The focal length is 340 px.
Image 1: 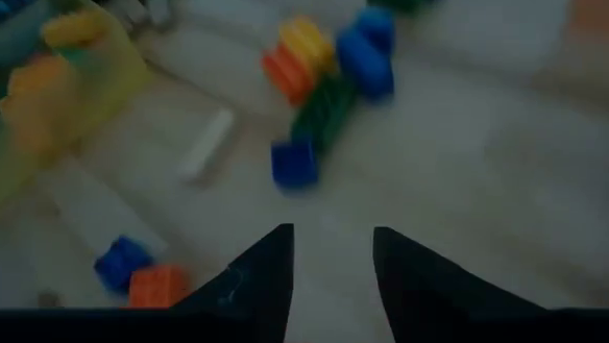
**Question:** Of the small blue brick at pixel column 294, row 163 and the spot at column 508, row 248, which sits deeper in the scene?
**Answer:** the small blue brick at pixel column 294, row 163

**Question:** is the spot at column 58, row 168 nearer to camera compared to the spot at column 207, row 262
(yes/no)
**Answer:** no

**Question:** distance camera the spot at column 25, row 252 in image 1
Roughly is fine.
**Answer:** about 313 mm

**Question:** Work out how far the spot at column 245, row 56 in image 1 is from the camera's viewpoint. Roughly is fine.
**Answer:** about 370 mm

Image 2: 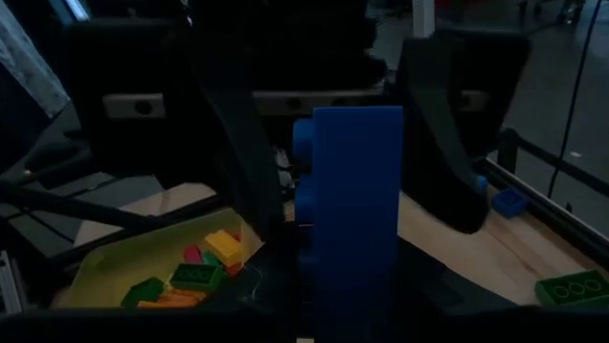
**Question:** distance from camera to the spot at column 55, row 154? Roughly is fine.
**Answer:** about 856 mm

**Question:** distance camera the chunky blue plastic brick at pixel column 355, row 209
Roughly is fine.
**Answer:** about 74 mm

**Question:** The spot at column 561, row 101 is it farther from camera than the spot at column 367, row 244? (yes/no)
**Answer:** yes

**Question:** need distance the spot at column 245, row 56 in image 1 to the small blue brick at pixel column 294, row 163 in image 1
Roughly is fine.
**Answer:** about 175 mm

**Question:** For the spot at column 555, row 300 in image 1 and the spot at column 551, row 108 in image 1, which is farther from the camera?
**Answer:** the spot at column 551, row 108 in image 1

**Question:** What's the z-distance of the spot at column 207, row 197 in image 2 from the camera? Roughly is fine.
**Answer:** about 649 mm

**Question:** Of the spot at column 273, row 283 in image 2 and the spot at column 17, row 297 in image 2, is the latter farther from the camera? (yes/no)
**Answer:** yes

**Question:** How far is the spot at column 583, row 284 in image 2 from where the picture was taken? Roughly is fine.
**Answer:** about 356 mm

